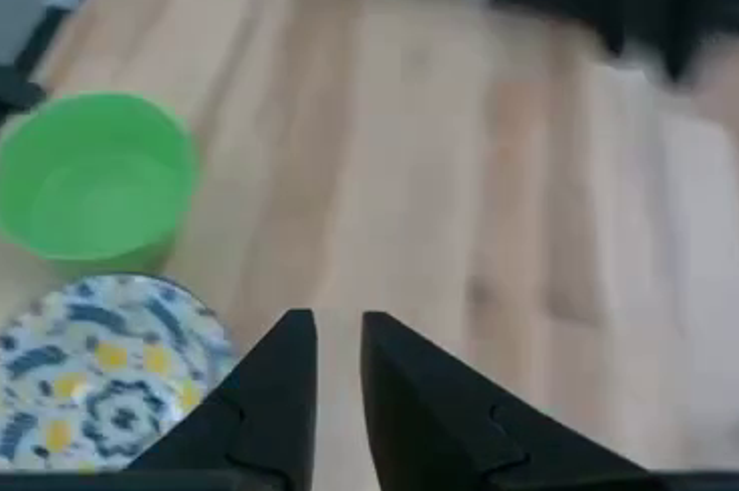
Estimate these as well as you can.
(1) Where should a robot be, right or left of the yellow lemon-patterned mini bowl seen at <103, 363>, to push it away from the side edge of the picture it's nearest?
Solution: left
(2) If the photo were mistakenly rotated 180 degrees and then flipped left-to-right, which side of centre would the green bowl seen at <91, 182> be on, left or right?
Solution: left
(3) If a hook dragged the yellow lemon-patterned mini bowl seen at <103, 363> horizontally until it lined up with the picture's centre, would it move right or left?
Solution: right
